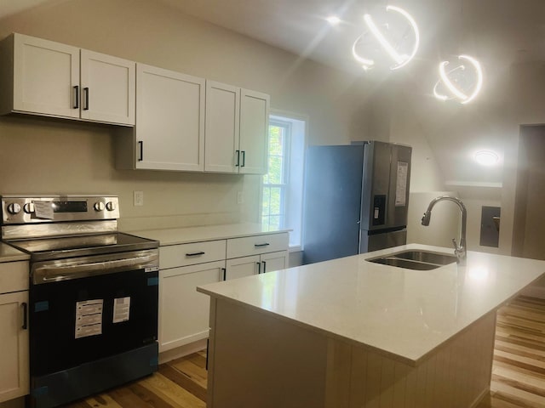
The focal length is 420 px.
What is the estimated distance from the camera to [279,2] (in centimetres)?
303

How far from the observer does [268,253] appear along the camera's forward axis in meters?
3.41

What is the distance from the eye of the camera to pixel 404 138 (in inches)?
212

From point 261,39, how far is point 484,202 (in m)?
3.79

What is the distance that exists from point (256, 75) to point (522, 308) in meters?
3.66

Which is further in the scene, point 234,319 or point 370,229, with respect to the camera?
point 370,229

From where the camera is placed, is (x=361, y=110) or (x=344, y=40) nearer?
(x=344, y=40)

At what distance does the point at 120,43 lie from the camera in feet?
9.75

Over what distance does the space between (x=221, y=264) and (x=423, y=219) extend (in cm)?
147

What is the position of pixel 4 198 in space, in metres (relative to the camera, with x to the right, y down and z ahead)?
(-1.54, -0.03, 2.43)

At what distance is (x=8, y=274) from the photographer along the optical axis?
2037 mm

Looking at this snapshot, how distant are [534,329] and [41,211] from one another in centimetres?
414

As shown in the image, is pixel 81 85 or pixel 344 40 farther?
pixel 344 40

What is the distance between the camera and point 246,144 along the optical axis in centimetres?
352

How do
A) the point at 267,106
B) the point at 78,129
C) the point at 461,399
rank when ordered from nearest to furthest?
the point at 461,399 → the point at 78,129 → the point at 267,106

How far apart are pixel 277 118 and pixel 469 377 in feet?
9.31

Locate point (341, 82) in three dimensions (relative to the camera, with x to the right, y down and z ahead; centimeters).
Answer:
(79, -139, 484)

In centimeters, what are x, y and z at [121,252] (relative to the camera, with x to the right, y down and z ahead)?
(-87, 28, 243)

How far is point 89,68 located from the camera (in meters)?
2.52

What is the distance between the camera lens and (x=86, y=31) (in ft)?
9.18

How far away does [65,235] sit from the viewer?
2654mm

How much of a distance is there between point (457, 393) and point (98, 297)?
6.66ft

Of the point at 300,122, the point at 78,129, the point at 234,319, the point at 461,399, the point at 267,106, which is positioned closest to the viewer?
the point at 234,319
